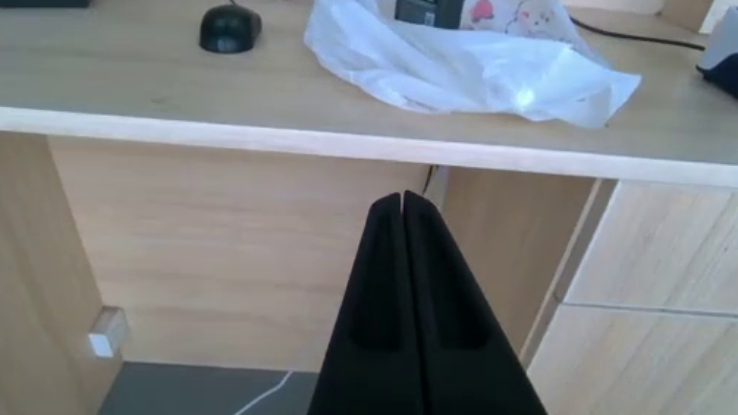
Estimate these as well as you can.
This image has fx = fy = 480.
Operator: Which is nearer to us in this shot, point (624,160) or point (113,389)?
Robot: point (624,160)
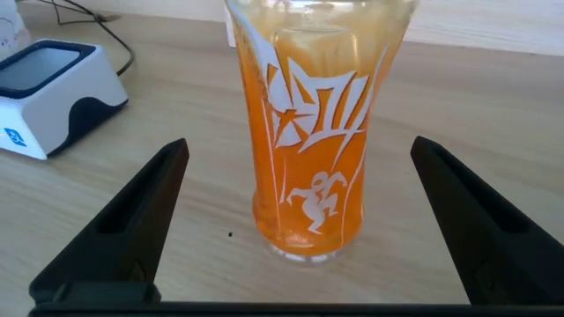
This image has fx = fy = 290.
Operator: Which is nearer to us in this shot, point (55,76) or point (139,47)?
Robot: point (55,76)
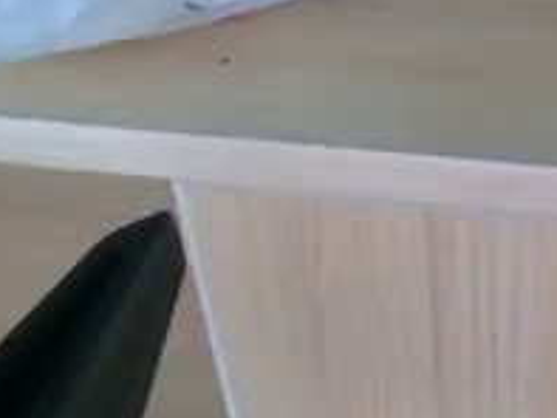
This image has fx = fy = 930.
Operator: Which is nearer to us in this shot, point (21,292) or point (408,52)?
Robot: point (408,52)
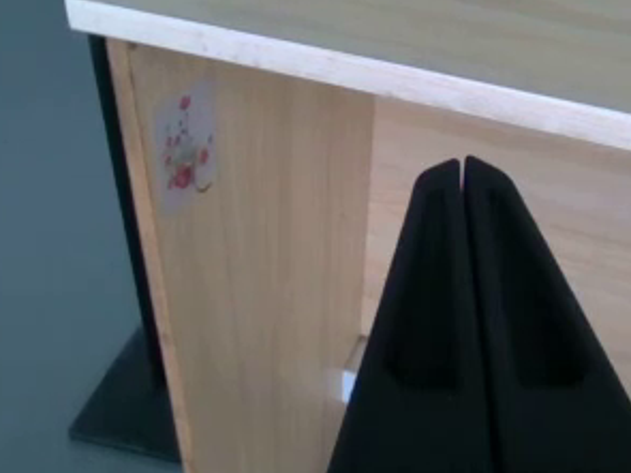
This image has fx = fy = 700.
Operator: Which is nearer to us in this shot, point (614,176) or point (118,467)?
Robot: point (614,176)
